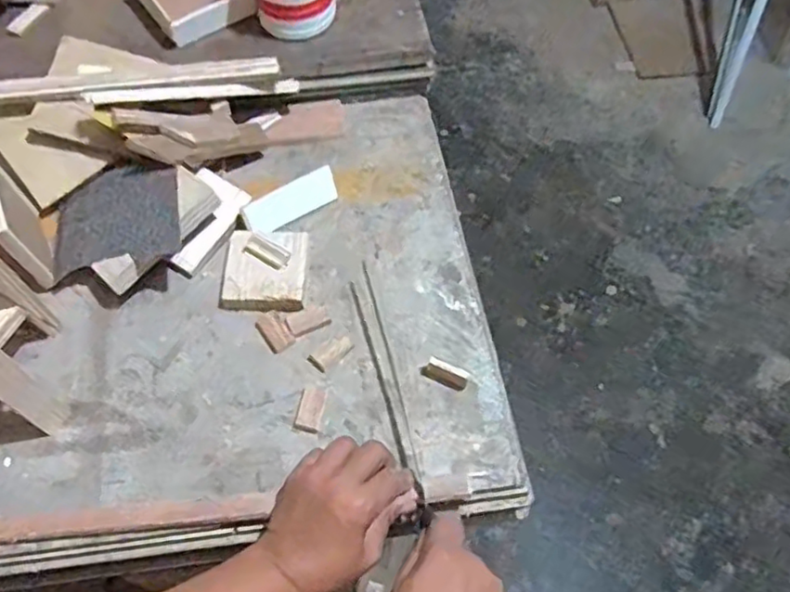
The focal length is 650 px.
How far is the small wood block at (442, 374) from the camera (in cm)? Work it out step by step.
Edge pixels: (424, 364), (468, 384)
Physical size ~ 4.1 cm
Size in pixels = sqrt((468 - 424)**2 + (384 - 364)**2) = 48 px
Distance = focal length * physical size / size in pixels = 650 * 4.1 / 48 = 55.5 cm
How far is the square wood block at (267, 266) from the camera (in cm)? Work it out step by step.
Edge pixels: (223, 270), (307, 270)
Physical size ~ 7.6 cm
Size in pixels = 307 - 223 = 84 px
Distance = focal length * physical size / size in pixels = 650 * 7.6 / 84 = 58.8 cm
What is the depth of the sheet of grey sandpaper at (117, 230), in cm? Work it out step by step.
Edge pixels: (55, 237), (181, 237)
Physical size ~ 11.7 cm
Size in pixels = 181 - 55 = 126 px
Distance = focal length * physical size / size in pixels = 650 * 11.7 / 126 = 60.4 cm
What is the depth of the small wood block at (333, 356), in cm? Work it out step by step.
Edge pixels: (313, 366), (350, 339)
Physical size ~ 4.0 cm
Size in pixels = sqrt((350 - 313)**2 + (366 - 339)**2) = 46 px
Distance = focal length * physical size / size in pixels = 650 * 4.0 / 46 = 56.5 cm
